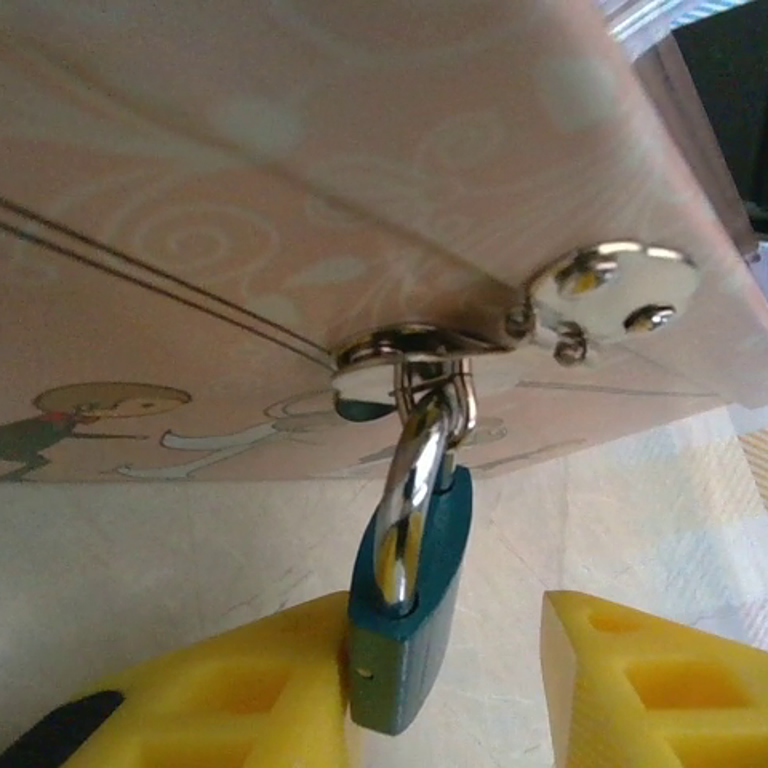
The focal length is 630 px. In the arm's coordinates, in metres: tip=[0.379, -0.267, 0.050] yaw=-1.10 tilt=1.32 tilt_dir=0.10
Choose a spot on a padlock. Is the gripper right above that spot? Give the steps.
Padlock: at (412, 600)
Going straight down, the gripper lands at: (304, 659)
Gap right in the image: about -0.022 m (measured in the arm's xy plane; from this camera angle, the point appears right of the landing spot)
Gap up in the image: about -0.006 m (measured in the arm's xy plane; from this camera angle, the point appears above the landing spot)
Image right, in the arm's axes = (cos(yaw), sin(yaw)) = (cos(-1.10), sin(-1.10)) = (0.454, -0.891)
Image up, in the arm's axes = (-sin(yaw), cos(yaw)) = (0.891, 0.454)
Move = gap right * image right + gap up * image up = -0.022 * (0.454, -0.891) + (-0.006) * (0.891, 0.454) = (-0.015, 0.017) m
New position = tip + move = (0.379, -0.267) + (-0.015, 0.017) = (0.364, -0.250) m
Distance to move = sqrt((-0.015)^2 + 0.017^2) = 0.023 m
Lined up (within 0.02 m)? 0.023 >= 0.02, so no
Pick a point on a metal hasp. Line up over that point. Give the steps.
Metal hasp: at (426, 344)
Going straight down, the gripper lands at: (304, 659)
Gap right in the image: about -0.038 m (measured in the arm's xy plane; from this camera angle, the point appears right of the landing spot)
Gap up in the image: about 0.015 m
Image right, in the arm's axes = (cos(yaw), sin(yaw)) = (cos(-1.10), sin(-1.10)) = (0.454, -0.891)
Image up, in the arm's axes = (-sin(yaw), cos(yaw)) = (0.891, 0.454)
Move = gap right * image right + gap up * image up = -0.038 * (0.454, -0.891) + 0.015 * (0.891, 0.454) = (-0.004, 0.041) m
New position = tip + move = (0.379, -0.267) + (-0.004, 0.041) = (0.375, -0.226) m
Distance to move = sqrt((-0.004)^2 + 0.041^2) = 0.041 m
Lined up already (within 0.02 m)? 0.041 >= 0.02, so no
